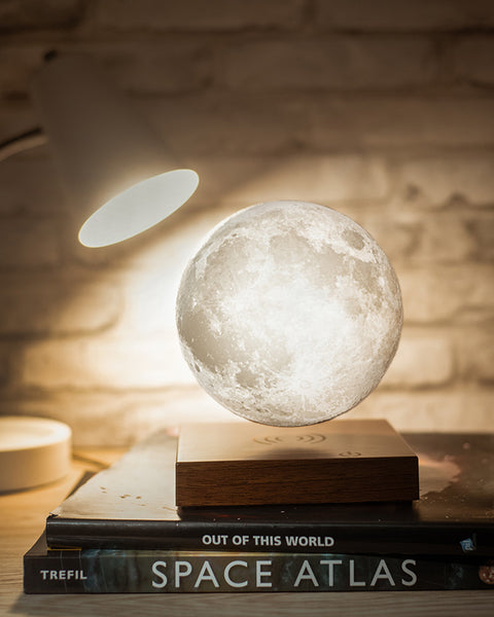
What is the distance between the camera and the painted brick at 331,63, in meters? The z-distance from the camera to the painted brick at 331,63 is 0.823m.
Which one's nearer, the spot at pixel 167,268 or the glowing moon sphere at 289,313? Checking the spot at pixel 167,268 against the glowing moon sphere at 289,313, the one with less depth is the glowing moon sphere at 289,313.
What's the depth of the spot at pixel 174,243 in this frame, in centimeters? The z-distance from the camera to the spot at pixel 174,243 is 83.6cm.
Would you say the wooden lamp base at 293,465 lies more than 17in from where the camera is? yep
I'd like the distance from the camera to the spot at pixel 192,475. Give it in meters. Seen from the camera, the spot at pixel 192,475 lies at a depth of 0.577m.
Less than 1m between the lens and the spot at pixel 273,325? yep
